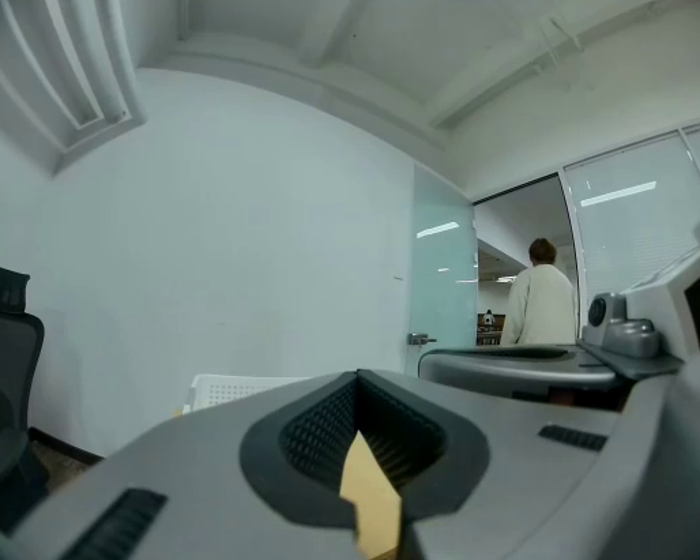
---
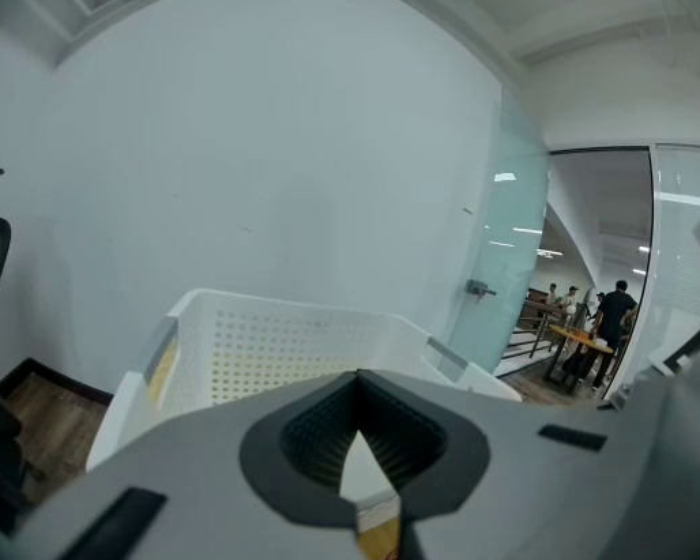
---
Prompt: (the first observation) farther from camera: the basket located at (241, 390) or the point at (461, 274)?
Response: The point at (461, 274), I'd say.

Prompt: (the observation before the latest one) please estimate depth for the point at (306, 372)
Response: Close to 1.074 m.

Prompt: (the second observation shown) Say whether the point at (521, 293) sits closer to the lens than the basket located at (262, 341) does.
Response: no

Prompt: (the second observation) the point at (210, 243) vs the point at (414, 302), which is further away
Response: I'd go with the point at (414, 302).

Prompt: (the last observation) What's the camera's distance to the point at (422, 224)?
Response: 0.925 m or so.

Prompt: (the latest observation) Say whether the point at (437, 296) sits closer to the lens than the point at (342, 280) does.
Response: no

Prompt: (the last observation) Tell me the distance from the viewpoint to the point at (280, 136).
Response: Roughly 0.621 m from the viewpoint.

